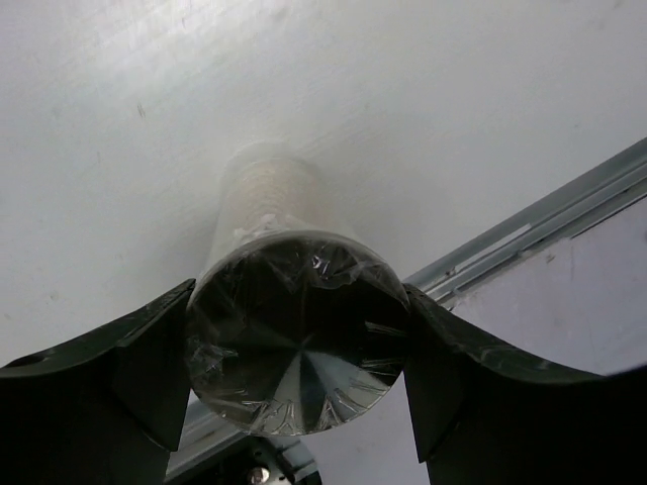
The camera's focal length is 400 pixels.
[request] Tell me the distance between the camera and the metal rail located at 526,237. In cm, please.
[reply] 32.7 centimeters.
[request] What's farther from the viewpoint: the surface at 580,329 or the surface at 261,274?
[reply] The surface at 580,329.
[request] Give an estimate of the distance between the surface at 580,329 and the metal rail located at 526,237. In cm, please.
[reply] 12.4 centimeters.
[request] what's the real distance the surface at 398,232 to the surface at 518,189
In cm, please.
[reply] 10.2 centimeters.
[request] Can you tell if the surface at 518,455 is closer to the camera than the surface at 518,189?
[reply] Yes.
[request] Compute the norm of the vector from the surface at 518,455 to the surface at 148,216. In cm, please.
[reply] 25.6 centimeters.
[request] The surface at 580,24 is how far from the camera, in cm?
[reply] 27.4 centimeters.
